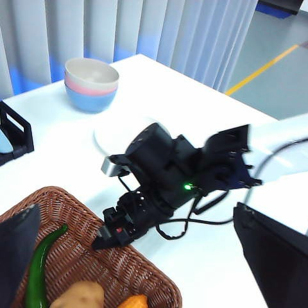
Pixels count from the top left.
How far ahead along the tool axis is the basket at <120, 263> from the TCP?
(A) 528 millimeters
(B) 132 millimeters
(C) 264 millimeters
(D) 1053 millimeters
C
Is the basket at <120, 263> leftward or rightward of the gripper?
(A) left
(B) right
A
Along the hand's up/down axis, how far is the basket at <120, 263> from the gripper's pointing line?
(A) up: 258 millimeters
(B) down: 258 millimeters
B
